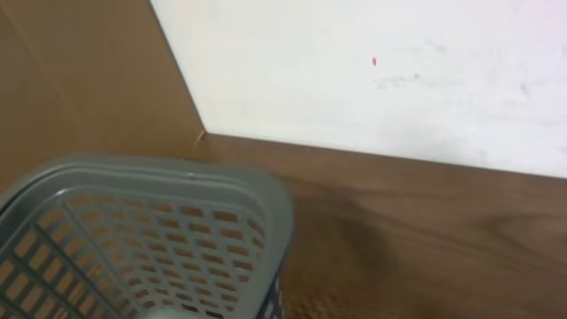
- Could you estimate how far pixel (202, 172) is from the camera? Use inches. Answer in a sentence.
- From the viewpoint of this photo, pixel (202, 172) is 14.9 inches away.
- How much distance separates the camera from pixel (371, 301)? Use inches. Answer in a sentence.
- The estimated depth of pixel (371, 301) from the camera is 22.3 inches.
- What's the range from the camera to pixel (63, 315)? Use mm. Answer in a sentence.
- From the lens, pixel (63, 315) is about 473 millimeters away.
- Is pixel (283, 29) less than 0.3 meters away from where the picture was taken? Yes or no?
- No
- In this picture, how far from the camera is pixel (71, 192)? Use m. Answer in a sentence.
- The estimated depth of pixel (71, 192) from the camera is 0.445 meters.
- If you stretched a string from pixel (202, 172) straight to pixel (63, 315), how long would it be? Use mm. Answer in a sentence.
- A string stretched from pixel (202, 172) to pixel (63, 315) would measure 261 millimeters.
